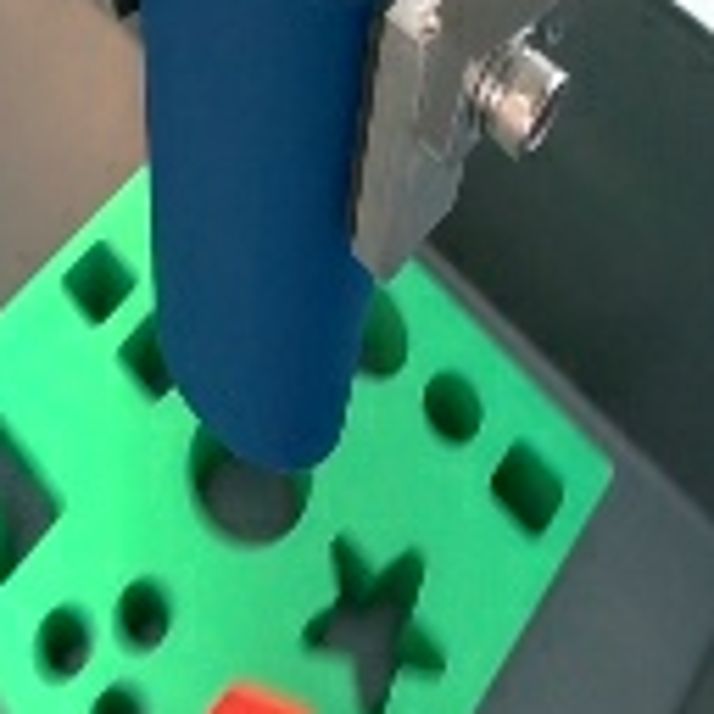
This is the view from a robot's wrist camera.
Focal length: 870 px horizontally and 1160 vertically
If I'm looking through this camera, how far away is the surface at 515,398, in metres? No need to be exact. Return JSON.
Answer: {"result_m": 0.40}
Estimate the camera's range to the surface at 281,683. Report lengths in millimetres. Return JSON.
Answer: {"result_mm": 342}
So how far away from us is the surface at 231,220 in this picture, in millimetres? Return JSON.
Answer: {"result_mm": 150}
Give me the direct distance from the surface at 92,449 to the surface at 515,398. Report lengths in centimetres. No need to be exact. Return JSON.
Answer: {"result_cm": 19}
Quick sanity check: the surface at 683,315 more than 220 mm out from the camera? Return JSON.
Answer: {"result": true}
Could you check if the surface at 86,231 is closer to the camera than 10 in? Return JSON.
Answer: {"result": false}
